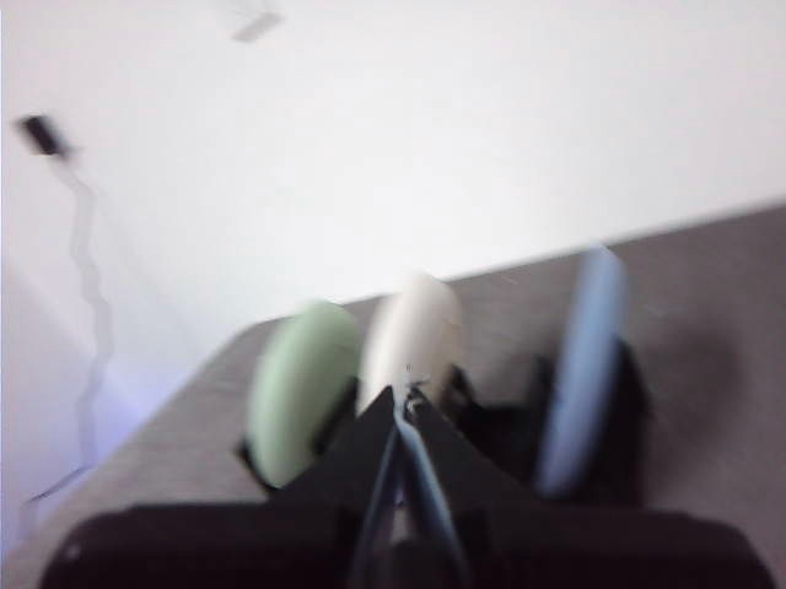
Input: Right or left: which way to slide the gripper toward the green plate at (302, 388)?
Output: left
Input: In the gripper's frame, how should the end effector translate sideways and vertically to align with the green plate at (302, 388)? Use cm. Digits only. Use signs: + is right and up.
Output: -9.7, -21.1
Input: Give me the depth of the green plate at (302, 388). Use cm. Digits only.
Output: 54.2
